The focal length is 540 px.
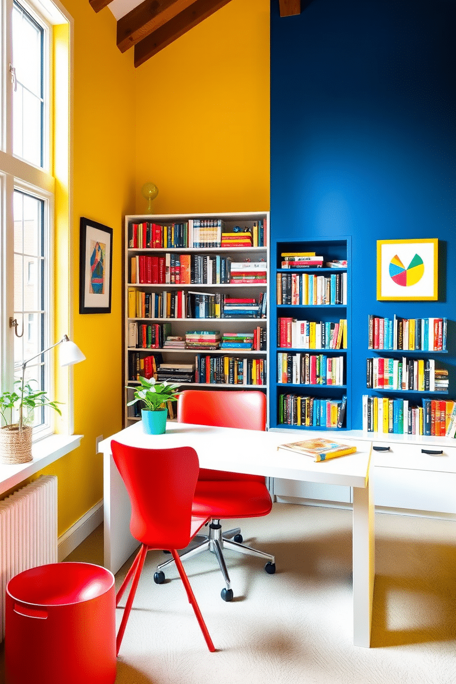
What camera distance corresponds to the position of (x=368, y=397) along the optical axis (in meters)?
4.02

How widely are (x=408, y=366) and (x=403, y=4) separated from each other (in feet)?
8.72

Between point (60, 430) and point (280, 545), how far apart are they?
5.09ft

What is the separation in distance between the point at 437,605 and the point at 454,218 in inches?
102

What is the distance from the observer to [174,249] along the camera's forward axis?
4.26m

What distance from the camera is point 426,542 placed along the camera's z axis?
3.46 m

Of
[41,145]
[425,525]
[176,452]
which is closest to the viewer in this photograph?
[176,452]

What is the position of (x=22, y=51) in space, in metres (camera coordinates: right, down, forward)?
(-1.11, -1.57, 2.89)

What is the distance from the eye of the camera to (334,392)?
4.32 meters

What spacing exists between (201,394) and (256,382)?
855 mm

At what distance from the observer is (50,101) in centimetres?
317

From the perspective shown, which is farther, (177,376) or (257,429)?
(177,376)

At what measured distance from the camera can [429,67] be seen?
3943 mm

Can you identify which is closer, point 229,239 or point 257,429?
point 257,429

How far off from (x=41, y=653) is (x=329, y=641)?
1271 millimetres

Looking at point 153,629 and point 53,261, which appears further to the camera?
point 53,261

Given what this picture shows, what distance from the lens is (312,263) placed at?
13.6 feet

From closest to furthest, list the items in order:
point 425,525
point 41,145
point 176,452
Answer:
point 176,452 < point 41,145 < point 425,525

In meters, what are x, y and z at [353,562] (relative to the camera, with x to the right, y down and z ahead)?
(0.55, 0.97, 2.38)

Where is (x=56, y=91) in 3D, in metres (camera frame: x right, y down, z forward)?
(-1.02, -1.49, 3.19)

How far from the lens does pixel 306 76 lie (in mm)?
4186

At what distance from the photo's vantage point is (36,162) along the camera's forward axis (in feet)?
10.1

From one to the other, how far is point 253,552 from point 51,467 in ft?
4.11
